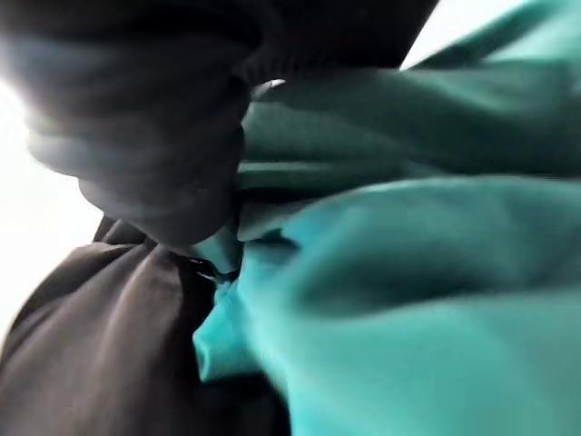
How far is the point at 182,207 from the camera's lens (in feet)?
0.236

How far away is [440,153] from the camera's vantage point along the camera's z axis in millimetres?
78

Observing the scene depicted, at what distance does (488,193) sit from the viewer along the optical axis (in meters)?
0.063

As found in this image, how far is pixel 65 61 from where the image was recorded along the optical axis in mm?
41

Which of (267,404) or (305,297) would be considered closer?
(305,297)

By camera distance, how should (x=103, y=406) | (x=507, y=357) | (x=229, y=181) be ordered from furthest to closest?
(x=103, y=406) → (x=229, y=181) → (x=507, y=357)

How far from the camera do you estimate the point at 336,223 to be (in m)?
0.066

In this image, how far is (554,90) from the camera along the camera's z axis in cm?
7.8

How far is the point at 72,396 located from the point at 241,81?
141 millimetres

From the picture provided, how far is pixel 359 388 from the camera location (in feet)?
0.162

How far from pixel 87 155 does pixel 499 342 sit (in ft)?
0.264

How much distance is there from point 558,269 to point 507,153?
0.123ft

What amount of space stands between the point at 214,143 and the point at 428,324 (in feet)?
0.181

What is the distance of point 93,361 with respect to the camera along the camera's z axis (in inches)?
4.69

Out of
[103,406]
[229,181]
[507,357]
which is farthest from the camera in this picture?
[103,406]

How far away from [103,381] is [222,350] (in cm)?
5.5

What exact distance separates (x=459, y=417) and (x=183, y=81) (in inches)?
2.69

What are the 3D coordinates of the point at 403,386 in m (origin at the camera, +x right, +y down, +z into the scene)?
(0.021, 0.025, 0.047)

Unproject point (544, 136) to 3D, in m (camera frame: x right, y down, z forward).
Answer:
(0.072, -0.025, 0.076)

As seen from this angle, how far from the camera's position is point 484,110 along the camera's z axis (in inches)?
2.99

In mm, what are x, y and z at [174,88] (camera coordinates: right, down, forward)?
(-17, -24, 49)

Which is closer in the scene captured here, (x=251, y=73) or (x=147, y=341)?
(x=251, y=73)

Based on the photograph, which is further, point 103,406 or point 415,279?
point 103,406
